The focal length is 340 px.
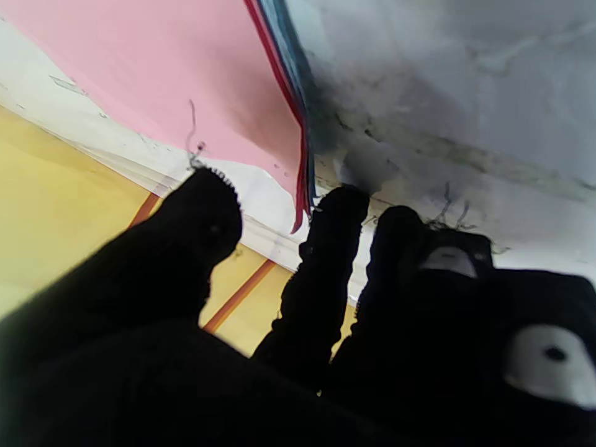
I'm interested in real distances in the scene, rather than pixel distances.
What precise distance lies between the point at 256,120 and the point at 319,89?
4.0cm

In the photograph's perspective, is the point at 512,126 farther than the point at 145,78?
No

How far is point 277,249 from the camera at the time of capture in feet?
1.080

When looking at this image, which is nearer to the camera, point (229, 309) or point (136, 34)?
point (136, 34)

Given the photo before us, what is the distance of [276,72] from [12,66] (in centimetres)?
23.6

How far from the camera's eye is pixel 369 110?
89 mm

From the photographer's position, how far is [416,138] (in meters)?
0.088

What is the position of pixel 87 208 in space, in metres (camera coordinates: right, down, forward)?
(-0.224, -0.016, 0.389)

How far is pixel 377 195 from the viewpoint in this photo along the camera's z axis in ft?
0.411

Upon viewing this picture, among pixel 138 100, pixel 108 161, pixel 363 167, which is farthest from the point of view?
pixel 108 161

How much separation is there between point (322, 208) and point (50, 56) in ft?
0.526

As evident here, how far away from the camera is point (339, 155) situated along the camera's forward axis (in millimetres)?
116

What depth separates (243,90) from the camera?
0.378 ft

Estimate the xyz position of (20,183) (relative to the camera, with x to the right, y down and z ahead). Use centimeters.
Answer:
(-28.5, -4.1, 38.0)

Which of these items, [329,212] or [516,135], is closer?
[516,135]

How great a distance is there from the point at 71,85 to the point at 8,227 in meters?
0.232

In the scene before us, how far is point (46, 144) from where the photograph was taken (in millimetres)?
401

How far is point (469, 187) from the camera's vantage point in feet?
0.305

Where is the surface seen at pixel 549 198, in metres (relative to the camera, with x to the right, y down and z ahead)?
(0.064, -0.006, 0.080)

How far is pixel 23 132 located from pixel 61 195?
8.5 cm

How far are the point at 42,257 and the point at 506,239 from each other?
16.05 inches

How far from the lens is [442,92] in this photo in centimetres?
7.1

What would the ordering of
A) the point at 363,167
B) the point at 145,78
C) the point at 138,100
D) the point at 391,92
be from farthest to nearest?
1. the point at 138,100
2. the point at 145,78
3. the point at 363,167
4. the point at 391,92
